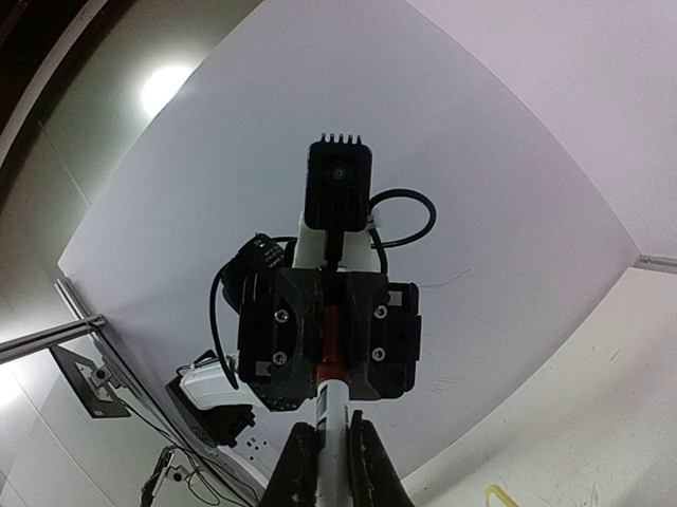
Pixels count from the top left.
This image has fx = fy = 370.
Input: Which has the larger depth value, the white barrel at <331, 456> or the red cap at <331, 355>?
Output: My answer is the red cap.
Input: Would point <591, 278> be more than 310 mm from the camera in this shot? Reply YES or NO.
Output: YES
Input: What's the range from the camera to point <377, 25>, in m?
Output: About 0.646 m from the camera.
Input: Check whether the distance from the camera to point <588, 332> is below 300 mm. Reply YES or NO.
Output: NO
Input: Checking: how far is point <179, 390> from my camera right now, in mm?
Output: It's about 436 mm away.
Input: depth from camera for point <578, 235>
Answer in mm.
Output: About 618 mm.
